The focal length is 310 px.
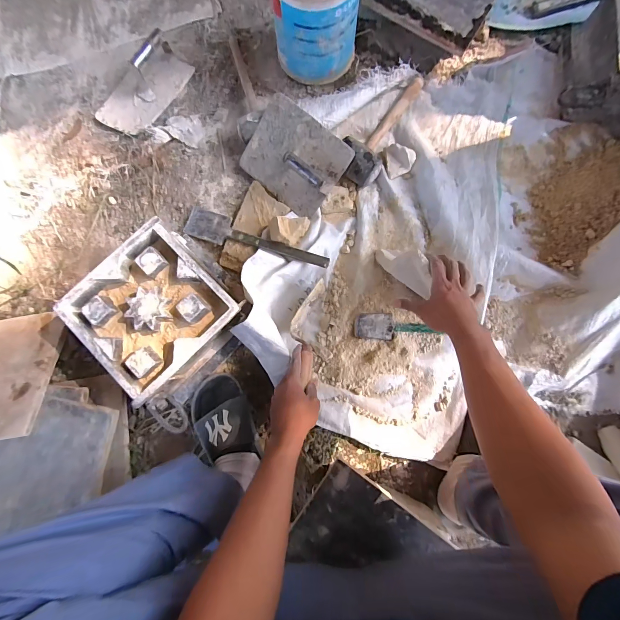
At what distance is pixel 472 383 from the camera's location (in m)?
0.417

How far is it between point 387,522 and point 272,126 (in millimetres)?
757

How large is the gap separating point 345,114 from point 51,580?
83.3 cm

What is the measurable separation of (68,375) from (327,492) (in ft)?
1.882

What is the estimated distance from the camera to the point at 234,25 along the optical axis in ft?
2.482

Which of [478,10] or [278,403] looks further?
[478,10]

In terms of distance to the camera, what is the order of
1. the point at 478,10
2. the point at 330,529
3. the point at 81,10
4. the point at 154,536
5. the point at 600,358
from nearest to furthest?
1. the point at 154,536
2. the point at 330,529
3. the point at 600,358
4. the point at 478,10
5. the point at 81,10

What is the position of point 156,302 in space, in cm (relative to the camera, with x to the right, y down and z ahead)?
(-26.0, -1.3, 52.7)

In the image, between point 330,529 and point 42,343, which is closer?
point 330,529

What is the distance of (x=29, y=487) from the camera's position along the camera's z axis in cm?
55.1

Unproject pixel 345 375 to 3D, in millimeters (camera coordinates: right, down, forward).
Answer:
(71, 131, 620)

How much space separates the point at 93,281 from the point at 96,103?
0.496 metres

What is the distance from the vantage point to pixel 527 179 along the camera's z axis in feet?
2.232

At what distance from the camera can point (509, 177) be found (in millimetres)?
677

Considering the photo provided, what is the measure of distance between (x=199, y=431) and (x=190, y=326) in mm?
207

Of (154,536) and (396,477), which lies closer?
(154,536)

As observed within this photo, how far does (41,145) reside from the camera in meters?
0.729

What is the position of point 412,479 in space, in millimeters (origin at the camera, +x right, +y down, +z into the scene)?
(201, 332, 606)

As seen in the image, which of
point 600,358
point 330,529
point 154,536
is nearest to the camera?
point 154,536

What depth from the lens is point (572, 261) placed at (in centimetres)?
62.4

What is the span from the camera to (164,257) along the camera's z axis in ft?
1.826

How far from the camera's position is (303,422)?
1.614 feet

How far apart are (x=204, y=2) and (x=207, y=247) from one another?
2.062ft
